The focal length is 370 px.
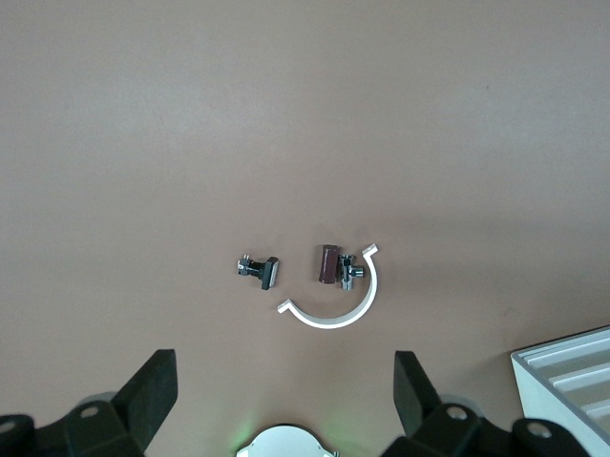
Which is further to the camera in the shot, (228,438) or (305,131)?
(228,438)

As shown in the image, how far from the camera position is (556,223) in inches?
24.34

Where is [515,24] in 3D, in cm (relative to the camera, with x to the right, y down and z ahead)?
(32.0, -31.2, 55.9)

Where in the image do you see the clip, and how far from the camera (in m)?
(345, 321), 0.636 m

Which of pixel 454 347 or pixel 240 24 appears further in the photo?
pixel 454 347

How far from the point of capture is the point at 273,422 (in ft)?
2.272

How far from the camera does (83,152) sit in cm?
60.0

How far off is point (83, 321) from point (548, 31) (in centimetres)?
90.3

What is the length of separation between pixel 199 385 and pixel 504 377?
566 millimetres

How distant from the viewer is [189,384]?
0.679 meters

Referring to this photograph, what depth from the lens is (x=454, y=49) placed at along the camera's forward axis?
567 millimetres

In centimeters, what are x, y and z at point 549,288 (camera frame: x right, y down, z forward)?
(43.0, 10.6, 64.1)

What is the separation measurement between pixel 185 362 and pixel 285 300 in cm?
22.0

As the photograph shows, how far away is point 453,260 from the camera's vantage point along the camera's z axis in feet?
2.072

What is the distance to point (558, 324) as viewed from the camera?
2.145 ft

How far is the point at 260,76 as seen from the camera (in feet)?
1.892

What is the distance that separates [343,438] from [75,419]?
706 millimetres
